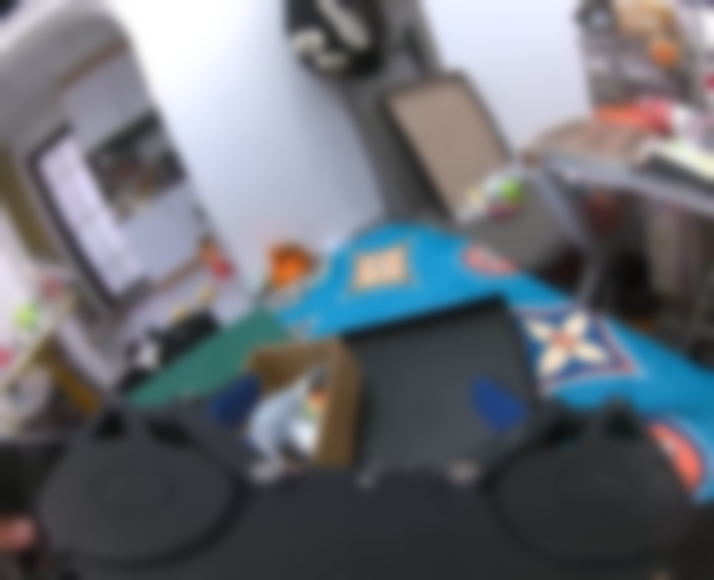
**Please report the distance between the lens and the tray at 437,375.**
Approx. 44.7 cm.

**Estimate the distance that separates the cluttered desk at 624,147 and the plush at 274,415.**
Approx. 60.0 cm.

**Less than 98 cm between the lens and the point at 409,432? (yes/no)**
Yes.

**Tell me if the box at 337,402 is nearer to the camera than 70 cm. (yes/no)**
Yes.

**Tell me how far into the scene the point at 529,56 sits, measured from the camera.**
Approx. 64.6 cm.

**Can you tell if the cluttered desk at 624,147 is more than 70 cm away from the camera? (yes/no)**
No.

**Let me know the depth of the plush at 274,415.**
Approx. 39.6 cm.

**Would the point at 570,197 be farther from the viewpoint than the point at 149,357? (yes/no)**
No.

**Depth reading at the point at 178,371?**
Approx. 69.2 cm.

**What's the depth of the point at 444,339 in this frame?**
Approx. 49.1 cm.

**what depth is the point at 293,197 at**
Approx. 165.8 cm.

